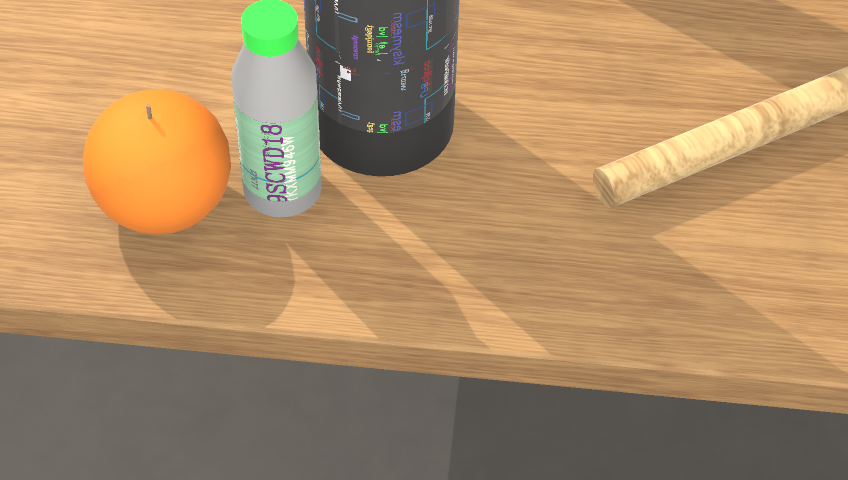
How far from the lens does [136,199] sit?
98.9 cm

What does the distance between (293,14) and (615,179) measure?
0.714ft

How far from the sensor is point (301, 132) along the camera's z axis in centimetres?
99.6

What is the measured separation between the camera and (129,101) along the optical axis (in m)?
1.00

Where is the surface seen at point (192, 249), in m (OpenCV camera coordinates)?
(-0.134, 0.005, 1.034)

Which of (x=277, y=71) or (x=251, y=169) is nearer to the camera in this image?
(x=277, y=71)

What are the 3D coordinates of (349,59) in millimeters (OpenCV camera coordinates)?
(-41, -100, 992)

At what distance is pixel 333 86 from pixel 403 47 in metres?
0.06

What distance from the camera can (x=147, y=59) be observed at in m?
1.12

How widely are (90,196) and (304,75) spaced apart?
17.0cm

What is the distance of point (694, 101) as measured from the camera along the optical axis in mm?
1109

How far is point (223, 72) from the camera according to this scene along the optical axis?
1.12m

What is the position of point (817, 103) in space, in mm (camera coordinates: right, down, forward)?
(238, -82, 1079)

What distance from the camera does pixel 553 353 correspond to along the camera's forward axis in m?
0.99

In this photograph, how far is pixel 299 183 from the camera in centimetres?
102.9

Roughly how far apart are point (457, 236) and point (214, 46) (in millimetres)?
213

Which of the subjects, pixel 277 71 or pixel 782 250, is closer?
pixel 277 71

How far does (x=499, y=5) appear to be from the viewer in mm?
1156

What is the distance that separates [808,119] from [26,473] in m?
0.95

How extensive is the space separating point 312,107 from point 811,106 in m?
0.31
